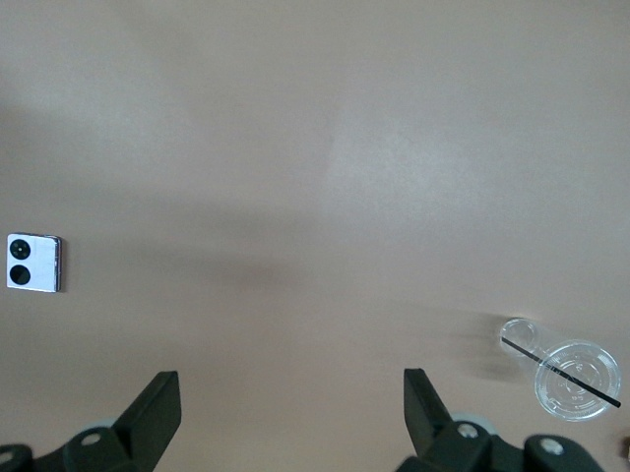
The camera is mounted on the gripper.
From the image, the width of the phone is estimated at 3.2 inches.
